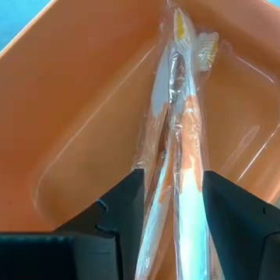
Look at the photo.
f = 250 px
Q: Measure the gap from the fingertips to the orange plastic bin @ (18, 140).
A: 96 millimeters
